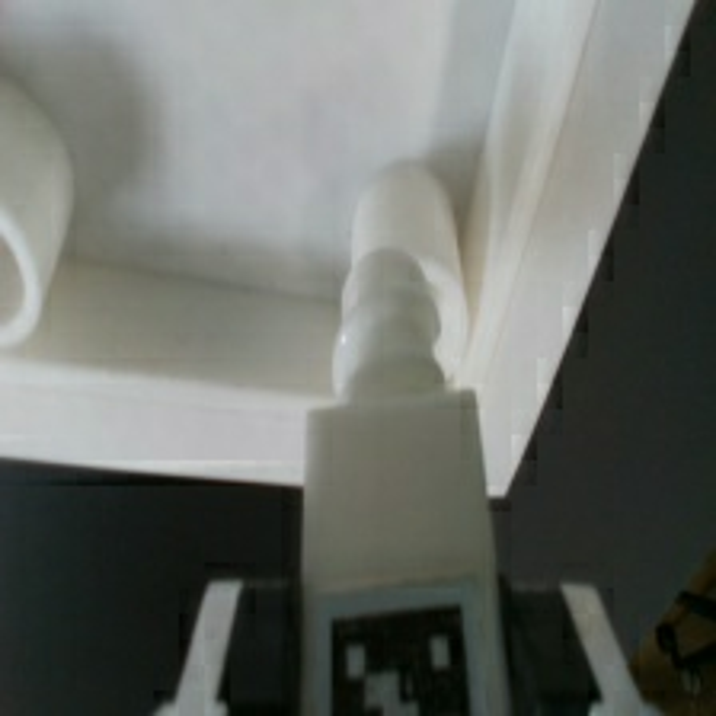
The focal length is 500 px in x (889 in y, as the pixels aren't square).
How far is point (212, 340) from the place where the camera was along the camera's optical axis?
151 millimetres

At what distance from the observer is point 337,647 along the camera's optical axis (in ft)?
0.240

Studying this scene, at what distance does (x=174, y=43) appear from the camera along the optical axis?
13.0cm

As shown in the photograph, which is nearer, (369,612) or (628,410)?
(369,612)

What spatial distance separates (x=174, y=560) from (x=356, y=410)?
7.10 inches

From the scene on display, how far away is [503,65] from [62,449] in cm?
14.4

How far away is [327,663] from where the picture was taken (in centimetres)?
7.3

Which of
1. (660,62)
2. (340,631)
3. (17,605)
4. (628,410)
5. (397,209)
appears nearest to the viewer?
(340,631)

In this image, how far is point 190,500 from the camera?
21.5cm

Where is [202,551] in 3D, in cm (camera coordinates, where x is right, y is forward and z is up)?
(-7.3, 23.2, -5.1)

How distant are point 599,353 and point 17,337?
0.189 meters

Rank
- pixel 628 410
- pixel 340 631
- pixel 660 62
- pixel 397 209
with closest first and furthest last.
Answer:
pixel 340 631, pixel 660 62, pixel 397 209, pixel 628 410

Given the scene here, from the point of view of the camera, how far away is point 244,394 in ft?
0.483

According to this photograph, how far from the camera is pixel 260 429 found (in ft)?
0.510

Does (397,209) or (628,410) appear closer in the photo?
(397,209)

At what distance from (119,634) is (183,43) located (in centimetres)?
19.6

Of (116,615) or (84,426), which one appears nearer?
(84,426)

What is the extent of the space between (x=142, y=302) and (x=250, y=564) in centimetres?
10.9

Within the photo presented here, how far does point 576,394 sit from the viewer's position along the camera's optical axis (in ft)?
0.660

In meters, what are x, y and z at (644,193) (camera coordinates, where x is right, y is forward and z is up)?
(0.089, 0.161, 0.028)

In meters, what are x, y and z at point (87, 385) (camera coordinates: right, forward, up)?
(-0.078, 0.143, -0.005)

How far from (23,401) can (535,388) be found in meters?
0.151

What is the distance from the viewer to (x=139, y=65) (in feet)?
0.434
